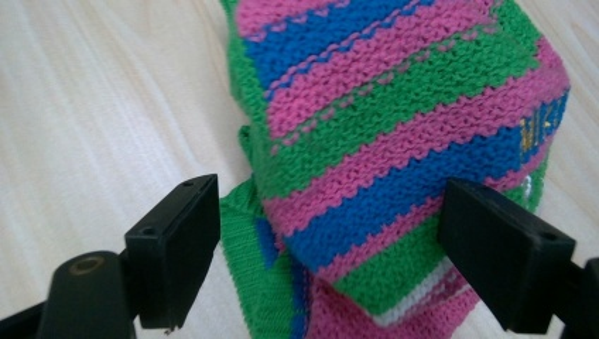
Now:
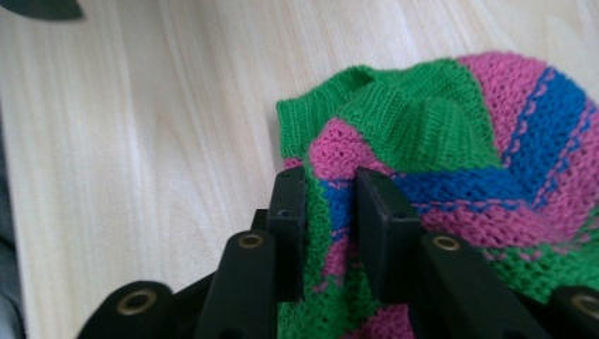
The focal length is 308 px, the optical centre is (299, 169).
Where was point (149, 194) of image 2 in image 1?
out of view
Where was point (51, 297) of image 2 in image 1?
out of view
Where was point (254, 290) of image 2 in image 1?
on the gripper
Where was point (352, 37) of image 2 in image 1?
out of view
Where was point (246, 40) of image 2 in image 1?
out of view
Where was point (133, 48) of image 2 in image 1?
out of view
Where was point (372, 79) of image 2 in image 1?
out of view
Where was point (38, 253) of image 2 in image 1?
out of view
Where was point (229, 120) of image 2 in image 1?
out of view
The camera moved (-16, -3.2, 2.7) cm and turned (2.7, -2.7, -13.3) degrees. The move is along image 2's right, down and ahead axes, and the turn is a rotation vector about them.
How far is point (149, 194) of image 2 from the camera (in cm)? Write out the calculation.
Same point in image 1: out of view, so can't triangulate
Depth ≈ 13.0 cm
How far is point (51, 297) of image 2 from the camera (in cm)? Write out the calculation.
Same point in image 1: out of view, so can't triangulate
Depth ≈ 12.2 cm
